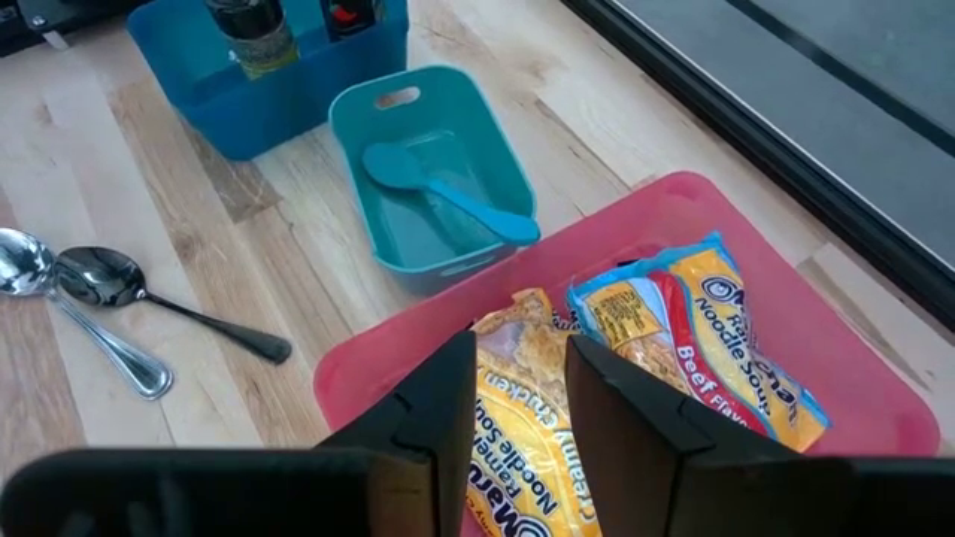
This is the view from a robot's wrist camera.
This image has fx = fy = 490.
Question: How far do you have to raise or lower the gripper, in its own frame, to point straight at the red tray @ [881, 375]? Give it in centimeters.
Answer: 7.9 cm down.

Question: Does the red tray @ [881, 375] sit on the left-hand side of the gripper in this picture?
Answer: No.

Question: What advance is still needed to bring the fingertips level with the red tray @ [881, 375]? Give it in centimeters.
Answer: 11.4 cm.

